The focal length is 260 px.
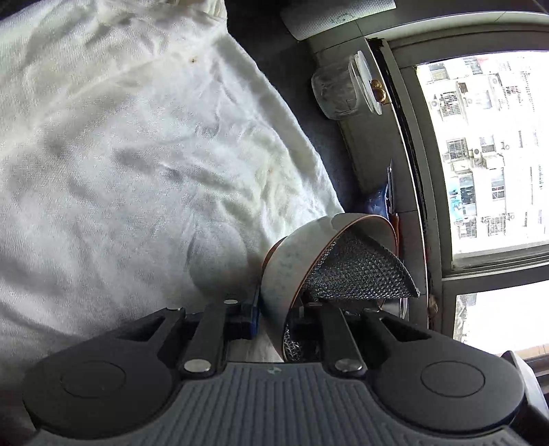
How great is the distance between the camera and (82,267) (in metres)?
0.08

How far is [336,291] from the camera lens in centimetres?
15.9

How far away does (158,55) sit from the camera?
0.11 m

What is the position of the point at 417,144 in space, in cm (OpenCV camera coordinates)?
(27.5, -15.8, 41.3)

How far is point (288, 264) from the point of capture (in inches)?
4.75

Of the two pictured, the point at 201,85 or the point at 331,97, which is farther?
the point at 331,97

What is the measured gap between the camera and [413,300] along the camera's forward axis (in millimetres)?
492

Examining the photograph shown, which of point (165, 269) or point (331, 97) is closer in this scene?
point (165, 269)

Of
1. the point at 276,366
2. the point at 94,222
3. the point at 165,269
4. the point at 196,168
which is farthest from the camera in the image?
the point at 196,168

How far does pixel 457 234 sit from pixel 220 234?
58.2 centimetres

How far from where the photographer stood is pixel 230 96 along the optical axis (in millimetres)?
178

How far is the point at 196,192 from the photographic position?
14.3 cm

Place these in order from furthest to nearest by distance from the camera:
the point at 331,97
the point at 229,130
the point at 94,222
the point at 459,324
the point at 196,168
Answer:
the point at 459,324, the point at 331,97, the point at 229,130, the point at 196,168, the point at 94,222

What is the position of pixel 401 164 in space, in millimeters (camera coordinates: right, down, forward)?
(225, -110, 398)

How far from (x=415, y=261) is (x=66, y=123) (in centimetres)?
54.6

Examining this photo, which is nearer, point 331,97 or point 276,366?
point 276,366

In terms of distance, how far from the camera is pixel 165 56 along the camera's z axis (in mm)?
117

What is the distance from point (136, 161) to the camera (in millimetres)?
110

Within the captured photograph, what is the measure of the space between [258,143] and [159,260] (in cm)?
12.4

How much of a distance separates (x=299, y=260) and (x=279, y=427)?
82mm

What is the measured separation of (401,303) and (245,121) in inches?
14.68

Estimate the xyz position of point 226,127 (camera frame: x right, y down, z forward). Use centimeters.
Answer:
(-3.3, -7.1, 16.9)

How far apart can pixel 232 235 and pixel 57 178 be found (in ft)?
0.36
